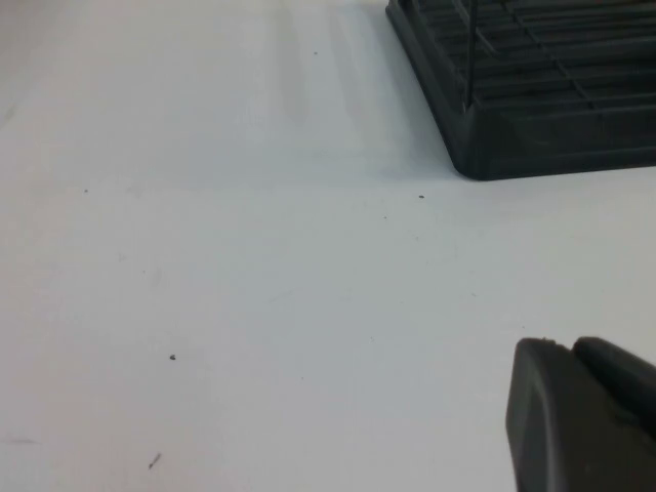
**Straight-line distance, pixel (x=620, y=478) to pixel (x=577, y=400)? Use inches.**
I'd say 0.9 inches.

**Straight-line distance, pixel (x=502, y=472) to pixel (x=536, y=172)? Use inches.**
I'd say 8.6 inches.

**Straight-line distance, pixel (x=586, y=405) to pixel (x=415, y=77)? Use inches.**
I'd say 17.9 inches.

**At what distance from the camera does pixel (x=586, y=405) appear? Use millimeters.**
Its depth is about 87 millimeters.

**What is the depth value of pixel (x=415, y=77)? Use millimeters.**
I'd estimate 511 millimeters.

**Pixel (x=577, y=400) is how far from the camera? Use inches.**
About 3.5 inches.

